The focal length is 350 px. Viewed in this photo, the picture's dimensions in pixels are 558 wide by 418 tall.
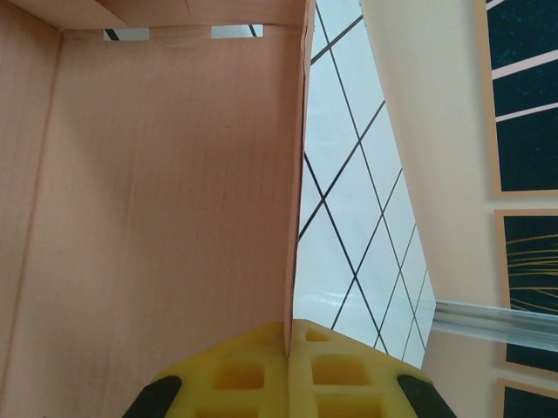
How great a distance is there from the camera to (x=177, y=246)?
14.2 cm

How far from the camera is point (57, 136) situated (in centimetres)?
14.7

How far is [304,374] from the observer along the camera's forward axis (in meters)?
0.06

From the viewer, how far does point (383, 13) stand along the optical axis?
389 mm

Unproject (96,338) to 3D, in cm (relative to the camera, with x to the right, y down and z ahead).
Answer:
(-7.6, 5.2, 14.2)

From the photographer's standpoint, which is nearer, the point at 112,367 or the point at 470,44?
the point at 112,367

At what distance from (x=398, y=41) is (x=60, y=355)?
43.6 centimetres

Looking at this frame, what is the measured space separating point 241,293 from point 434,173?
17.16 inches

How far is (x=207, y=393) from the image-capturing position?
0.06 meters

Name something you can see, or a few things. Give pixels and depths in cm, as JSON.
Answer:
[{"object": "paper box", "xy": [158, 200], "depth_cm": 14.3}]

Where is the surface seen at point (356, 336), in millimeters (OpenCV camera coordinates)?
(80, 128, 355)

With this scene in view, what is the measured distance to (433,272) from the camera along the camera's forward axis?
23.34 inches

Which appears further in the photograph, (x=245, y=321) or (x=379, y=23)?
(x=379, y=23)

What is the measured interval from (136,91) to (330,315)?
0.24 meters

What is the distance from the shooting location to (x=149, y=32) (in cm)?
14.9

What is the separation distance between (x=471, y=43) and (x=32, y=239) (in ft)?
1.43

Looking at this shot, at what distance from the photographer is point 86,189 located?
14.5cm

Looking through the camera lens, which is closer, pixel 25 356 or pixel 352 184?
pixel 25 356
